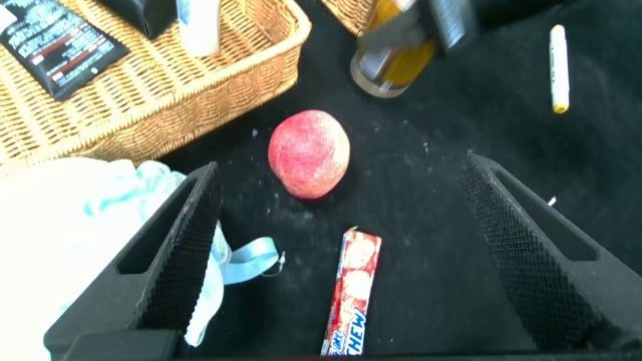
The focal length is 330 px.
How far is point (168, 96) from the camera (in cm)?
23.0
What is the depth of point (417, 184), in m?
0.322
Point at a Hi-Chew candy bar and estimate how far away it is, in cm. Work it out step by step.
Position in the image: (362, 244)
Edge pixels: (334, 291), (368, 297)
Size in pixels = √((368 − 334)² + (297 − 291)²) = 35 px
Physical size ≈ 2.6 cm
Distance = focal length × physical size / size in pixels = 330 × 2.6 / 35 = 24.5 cm
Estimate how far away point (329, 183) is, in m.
0.261
